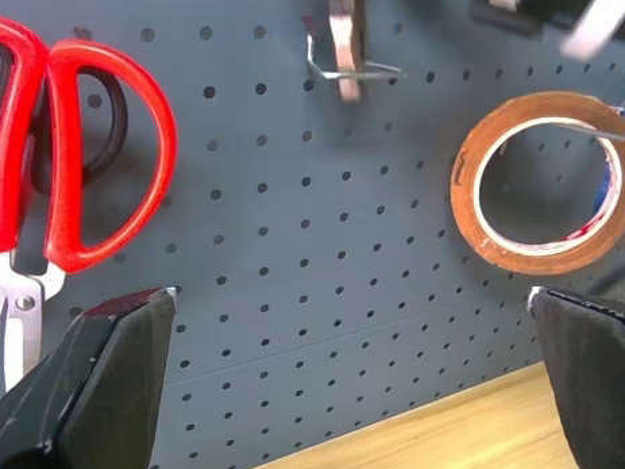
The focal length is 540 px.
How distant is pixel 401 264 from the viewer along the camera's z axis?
0.33 meters

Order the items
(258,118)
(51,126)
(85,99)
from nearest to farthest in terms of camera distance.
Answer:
(51,126)
(85,99)
(258,118)

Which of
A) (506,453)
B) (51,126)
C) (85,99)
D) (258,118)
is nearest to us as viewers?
(51,126)

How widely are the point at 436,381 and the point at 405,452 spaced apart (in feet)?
0.20

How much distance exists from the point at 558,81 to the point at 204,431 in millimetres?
300

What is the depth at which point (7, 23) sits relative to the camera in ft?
0.53

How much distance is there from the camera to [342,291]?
12.55 inches

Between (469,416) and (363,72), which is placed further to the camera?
(469,416)

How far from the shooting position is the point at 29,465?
0.06 meters

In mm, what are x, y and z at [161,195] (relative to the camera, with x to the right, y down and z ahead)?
(-53, -14, 188)

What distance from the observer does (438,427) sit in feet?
1.28

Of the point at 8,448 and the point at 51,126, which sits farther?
the point at 51,126

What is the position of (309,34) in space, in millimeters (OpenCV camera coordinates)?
(-1, -89, 242)

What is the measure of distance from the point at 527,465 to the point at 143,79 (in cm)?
34.8

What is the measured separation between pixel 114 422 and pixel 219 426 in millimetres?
268

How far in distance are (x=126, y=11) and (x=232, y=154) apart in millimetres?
74

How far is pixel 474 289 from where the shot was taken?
0.37m

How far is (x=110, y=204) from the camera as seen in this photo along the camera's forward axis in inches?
9.22

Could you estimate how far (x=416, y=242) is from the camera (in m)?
0.33

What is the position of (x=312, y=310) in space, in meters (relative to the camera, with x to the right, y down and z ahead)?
(0.000, 0.045, 0.315)

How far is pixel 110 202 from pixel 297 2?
0.12m

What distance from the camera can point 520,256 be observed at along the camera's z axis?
0.31 m

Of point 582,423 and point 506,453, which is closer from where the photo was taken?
point 582,423
